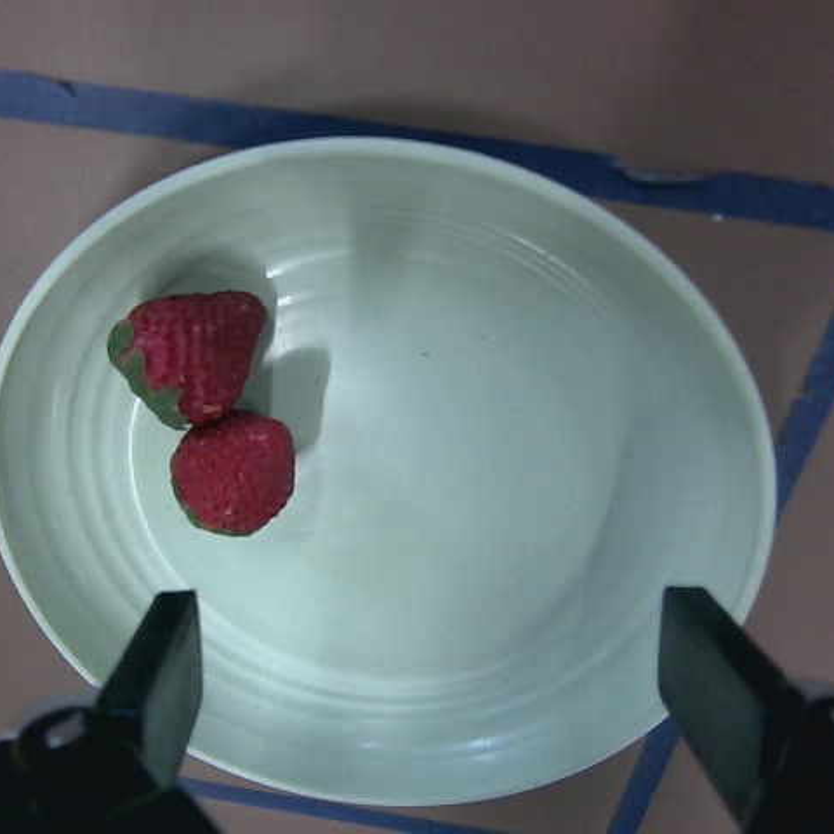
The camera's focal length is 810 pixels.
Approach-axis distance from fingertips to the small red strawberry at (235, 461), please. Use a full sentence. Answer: The small red strawberry at (235, 461) lies ahead of the gripper tips, along the gripper axis, by 1.7 in.
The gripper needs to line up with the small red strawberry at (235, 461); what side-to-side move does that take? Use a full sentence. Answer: Taken left-right from the claw, the small red strawberry at (235, 461) is located 1.8 in to the left.
